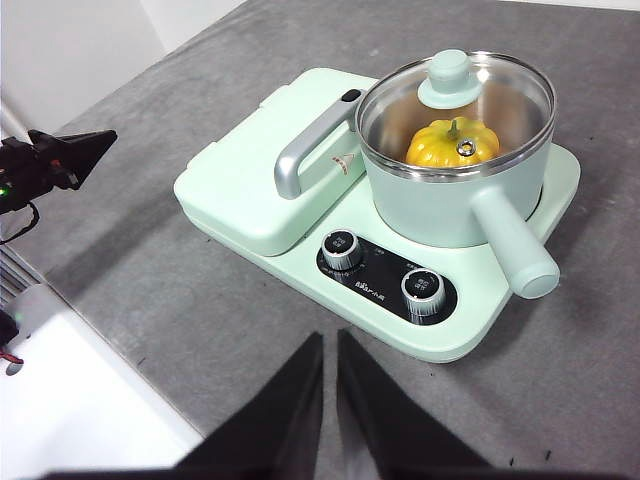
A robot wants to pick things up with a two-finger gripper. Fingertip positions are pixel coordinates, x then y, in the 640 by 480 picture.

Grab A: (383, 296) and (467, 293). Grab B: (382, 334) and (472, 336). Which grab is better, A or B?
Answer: A

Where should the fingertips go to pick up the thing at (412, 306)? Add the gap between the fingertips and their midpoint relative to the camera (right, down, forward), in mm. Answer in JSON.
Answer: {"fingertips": [[389, 299], [460, 292]], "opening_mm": 55, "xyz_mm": [77, 46, 359]}

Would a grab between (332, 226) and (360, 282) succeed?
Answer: Yes

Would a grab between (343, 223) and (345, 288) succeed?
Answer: No

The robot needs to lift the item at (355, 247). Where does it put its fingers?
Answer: [[318, 231], [370, 278]]

